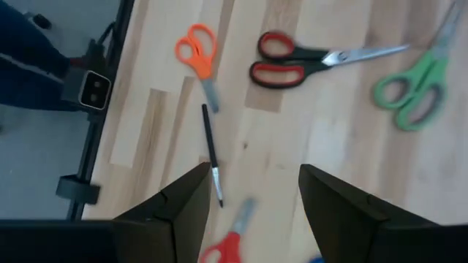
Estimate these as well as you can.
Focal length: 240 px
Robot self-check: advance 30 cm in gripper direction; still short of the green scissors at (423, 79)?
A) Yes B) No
B) No

